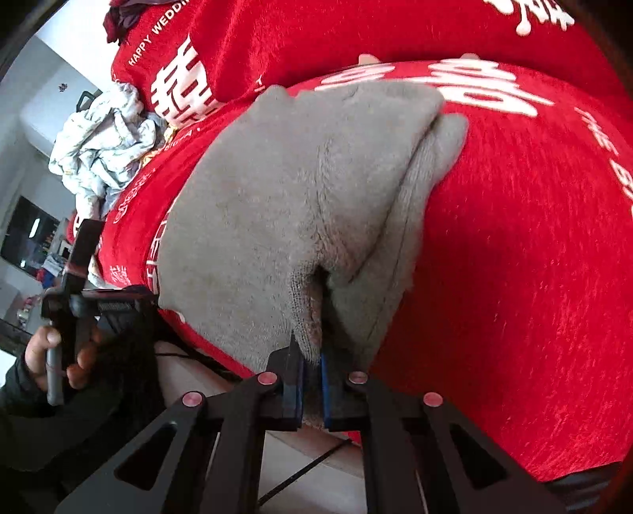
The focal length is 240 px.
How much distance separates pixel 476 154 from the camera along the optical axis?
133 millimetres

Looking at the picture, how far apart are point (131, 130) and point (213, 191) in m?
0.792

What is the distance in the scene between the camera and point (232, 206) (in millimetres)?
162

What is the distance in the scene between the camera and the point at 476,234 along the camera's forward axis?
0.117 meters

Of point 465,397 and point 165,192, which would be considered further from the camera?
point 165,192

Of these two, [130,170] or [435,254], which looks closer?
[435,254]

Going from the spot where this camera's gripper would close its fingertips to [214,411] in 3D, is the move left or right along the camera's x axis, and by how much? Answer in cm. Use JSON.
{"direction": "left", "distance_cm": 3.1}

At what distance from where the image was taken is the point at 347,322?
0.110 m

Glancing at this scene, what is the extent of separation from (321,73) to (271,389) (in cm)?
55.0

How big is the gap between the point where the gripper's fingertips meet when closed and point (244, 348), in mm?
42

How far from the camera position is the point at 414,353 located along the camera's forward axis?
11.4 cm

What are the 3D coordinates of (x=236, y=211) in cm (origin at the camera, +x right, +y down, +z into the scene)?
(-5.1, -4.0, 15.8)

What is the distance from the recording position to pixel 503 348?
0.091 meters

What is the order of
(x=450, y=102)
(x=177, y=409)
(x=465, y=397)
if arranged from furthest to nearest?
(x=450, y=102)
(x=465, y=397)
(x=177, y=409)

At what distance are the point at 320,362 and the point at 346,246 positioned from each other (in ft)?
0.168

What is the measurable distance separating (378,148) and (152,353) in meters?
0.364

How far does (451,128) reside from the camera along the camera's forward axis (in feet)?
0.427

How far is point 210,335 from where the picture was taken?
153mm

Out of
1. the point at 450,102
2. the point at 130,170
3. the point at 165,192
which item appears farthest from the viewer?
the point at 130,170

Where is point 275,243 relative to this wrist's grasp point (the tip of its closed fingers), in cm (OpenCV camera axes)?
(-2.0, -5.1, 0.4)

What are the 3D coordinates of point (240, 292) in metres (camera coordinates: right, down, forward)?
(-0.042, 0.014, 0.141)

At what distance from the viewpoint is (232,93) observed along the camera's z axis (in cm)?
49.8

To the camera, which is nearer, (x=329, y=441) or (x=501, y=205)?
(x=501, y=205)

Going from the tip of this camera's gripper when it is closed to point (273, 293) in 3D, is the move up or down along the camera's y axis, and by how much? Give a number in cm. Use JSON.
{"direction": "up", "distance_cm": 2.3}

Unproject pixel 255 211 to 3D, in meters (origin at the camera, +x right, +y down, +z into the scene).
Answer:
(-0.035, -0.037, 0.149)

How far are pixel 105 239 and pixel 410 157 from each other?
865mm

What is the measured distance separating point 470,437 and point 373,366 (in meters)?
0.077
